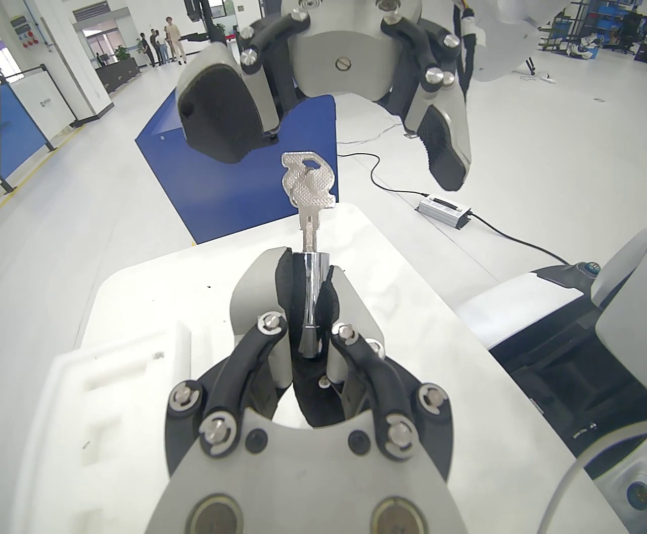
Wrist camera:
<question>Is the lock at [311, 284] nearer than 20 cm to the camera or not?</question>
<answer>Yep.</answer>
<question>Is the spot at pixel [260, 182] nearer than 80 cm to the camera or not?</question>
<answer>Yep.</answer>
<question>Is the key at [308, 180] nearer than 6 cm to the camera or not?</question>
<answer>Nope.</answer>
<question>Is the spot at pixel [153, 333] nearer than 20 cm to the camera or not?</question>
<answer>Nope.</answer>
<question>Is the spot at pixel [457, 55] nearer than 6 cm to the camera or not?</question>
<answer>Nope.</answer>
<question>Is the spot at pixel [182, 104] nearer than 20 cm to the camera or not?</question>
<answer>Yep.</answer>
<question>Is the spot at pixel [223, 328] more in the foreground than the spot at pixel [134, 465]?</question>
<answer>Nope.</answer>
